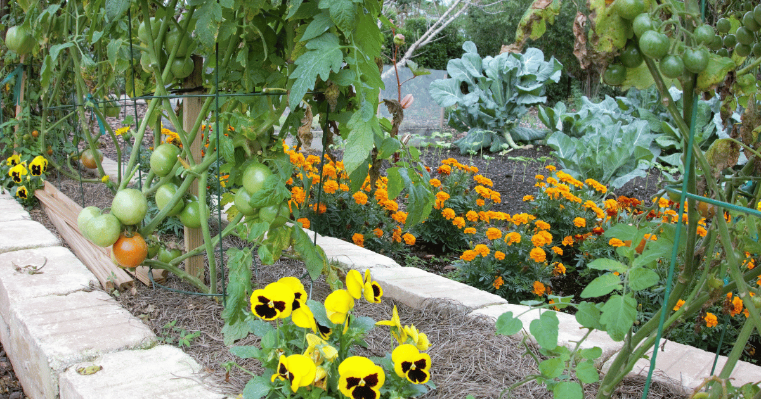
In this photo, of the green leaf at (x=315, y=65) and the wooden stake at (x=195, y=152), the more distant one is the wooden stake.
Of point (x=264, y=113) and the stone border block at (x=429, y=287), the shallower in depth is point (x=264, y=113).
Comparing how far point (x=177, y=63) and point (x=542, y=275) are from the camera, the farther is point (x=542, y=275).
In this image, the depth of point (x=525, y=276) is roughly 1.7m.
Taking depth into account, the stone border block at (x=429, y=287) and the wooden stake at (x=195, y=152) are 0.5m apart.
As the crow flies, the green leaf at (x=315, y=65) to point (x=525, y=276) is 1.0m.
